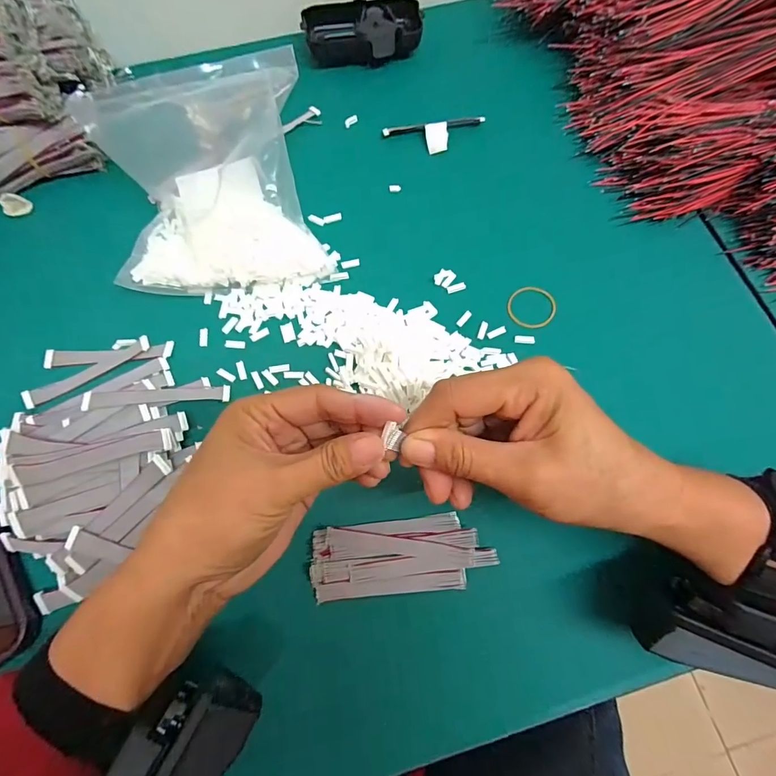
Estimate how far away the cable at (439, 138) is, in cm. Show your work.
Opposite edges: (381, 135), (484, 122)
True size ≈ 9.1 cm
Apparent size = √((484 − 381)² + (135 − 122)²) = 104 px
Focal length ≈ 420 px
Depth = focal length × true size / apparent size = 420 × 9.1 / 104 = 36.8 cm
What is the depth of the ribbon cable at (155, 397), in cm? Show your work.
Opposite edges: (82, 401), (229, 392)
True size ≈ 9.9 cm
Apparent size = √((229 − 82)² + (401 − 392)²) = 147 px
Depth = focal length × true size / apparent size = 420 × 9.9 / 147 = 28.3 cm
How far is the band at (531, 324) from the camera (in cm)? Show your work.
Opposite edges: (506, 307), (557, 307)
True size ≈ 3.7 cm
Apparent size = 557 − 506 = 51 px
Depth = focal length × true size / apparent size = 420 × 3.7 / 51 = 30.5 cm
